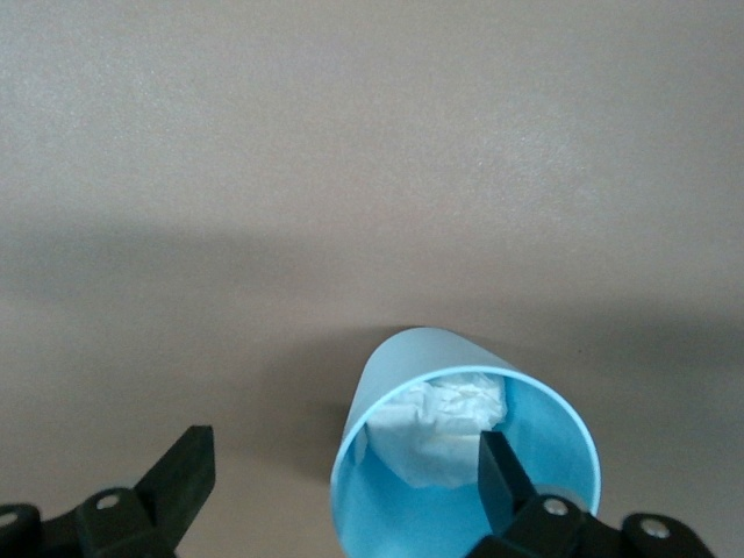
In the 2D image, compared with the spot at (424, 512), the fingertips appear higher.
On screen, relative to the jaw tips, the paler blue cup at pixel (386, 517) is lower.
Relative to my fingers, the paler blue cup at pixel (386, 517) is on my right.
